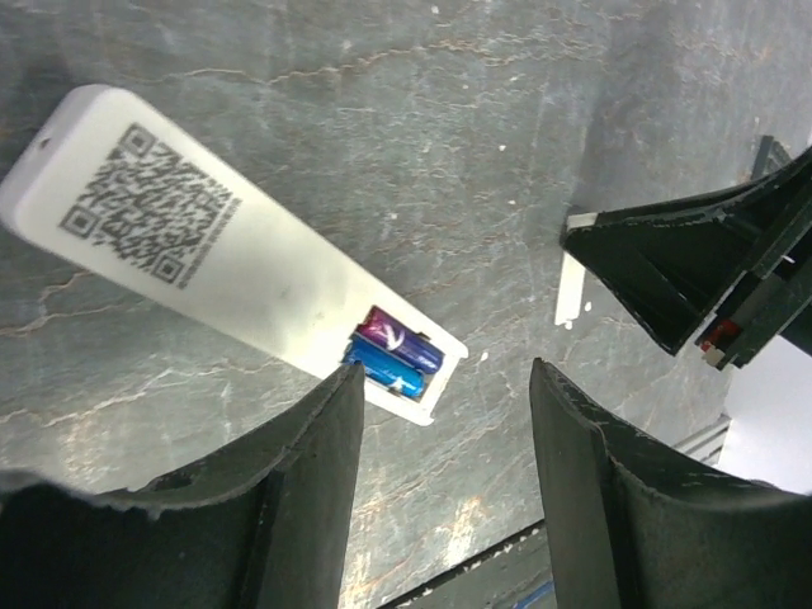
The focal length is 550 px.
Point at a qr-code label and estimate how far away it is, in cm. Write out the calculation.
Position in the image: (152, 209)
Edges: (120, 258), (186, 160)
Span in pixels = sqrt((186 - 120)^2 + (258 - 160)^2) = 118 px
Real span ≈ 2.5 cm
Depth = focal length * real span / span in pixels = 550 * 2.5 / 118 = 11.7 cm
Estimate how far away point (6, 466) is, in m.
0.13
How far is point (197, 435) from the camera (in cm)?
16.3
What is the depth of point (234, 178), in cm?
12.8
